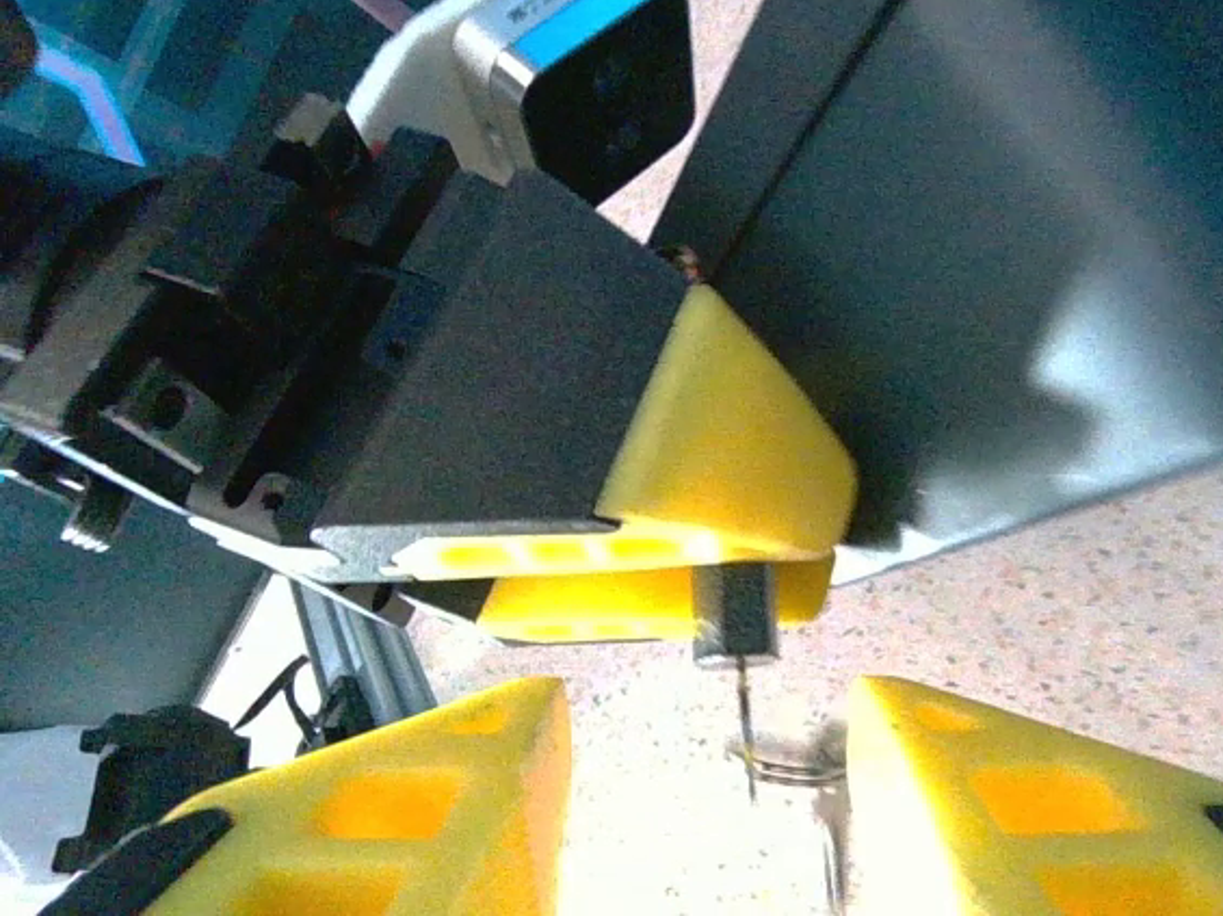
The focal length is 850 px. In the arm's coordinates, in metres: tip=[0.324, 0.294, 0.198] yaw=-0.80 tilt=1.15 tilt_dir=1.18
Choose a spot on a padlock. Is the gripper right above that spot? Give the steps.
Padlock: pixel (732, 620)
Where the gripper would land: (1203, 816)
Gap right in the image ≈ -0.015 m
Gap up in the image ≈ 0.019 m
Image right, in the arm's axes = (cos(yaw), sin(yaw)) = (cos(-0.80), sin(-0.80)) = (0.697, -0.717)
Image up, in the arm's axes = (-sin(yaw), cos(yaw)) = (0.717, 0.697)
Move = gap right × image right + gap up × image up = -0.015 × (0.697, -0.717) + 0.019 × (0.717, 0.697) = (0.003, 0.024) m
New position = tip + move = (0.324, 0.294) + (0.003, 0.024) = (0.327, 0.318) m
Distance to move = √(0.003² + 0.024²) = 0.024 m
Lined up (within 0.02 m)? 0.024 ≥ 0.02, so no
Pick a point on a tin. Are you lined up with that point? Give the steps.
Tin: pixel (1040, 204)
Where the gripper would land: (1203, 816)
Gap right in the image ≈ 0.047 m, after correcting for the viewing angle (in raw pixels, the point is left of the landing spot)
Gap up in the image ≈ 0.047 m
Image right, in the arm's axes = (cos(yaw), sin(yaw)) = (cos(-0.80), sin(-0.80)) = (0.697, -0.717)
Image up, in the arm's axes = (-sin(yaw), cos(yaw)) = (0.717, 0.697)
Move = gap right × image right + gap up × image up = 0.047 × (0.697, -0.717) + 0.047 × (0.717, 0.697) = (0.066, -0.001) m
New position = tip + move = (0.324, 0.294) + (0.066, -0.001) = (0.390, 0.293) m
Distance to move = √(0.066² + (-0.001)²) = 0.066 m
Lined up (within 0.02 m)? 0.066 ≥ 0.02, so no
